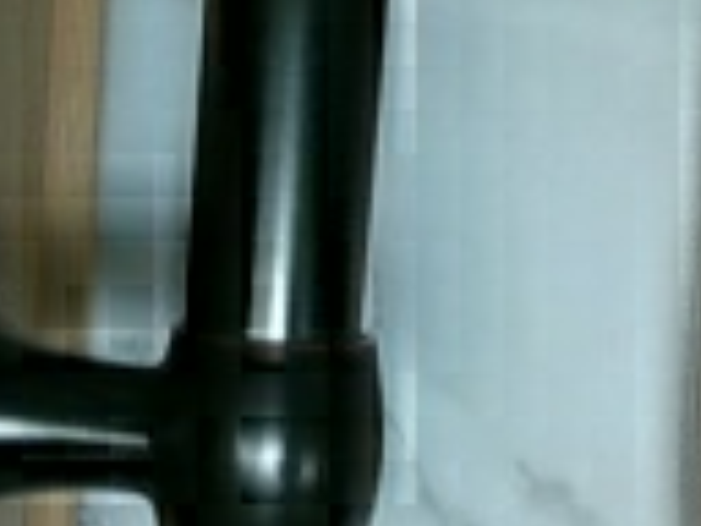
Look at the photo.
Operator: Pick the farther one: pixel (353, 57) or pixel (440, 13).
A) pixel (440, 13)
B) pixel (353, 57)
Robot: A
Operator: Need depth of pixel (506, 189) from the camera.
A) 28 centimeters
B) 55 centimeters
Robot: A
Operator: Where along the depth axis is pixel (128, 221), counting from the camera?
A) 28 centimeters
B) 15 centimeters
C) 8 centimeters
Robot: A
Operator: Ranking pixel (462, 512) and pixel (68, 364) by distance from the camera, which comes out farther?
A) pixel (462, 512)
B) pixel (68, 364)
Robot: A
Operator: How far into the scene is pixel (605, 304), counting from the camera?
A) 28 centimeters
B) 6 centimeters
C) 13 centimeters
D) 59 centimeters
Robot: A
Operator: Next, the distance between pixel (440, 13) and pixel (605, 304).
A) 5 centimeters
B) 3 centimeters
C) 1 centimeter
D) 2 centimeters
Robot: A
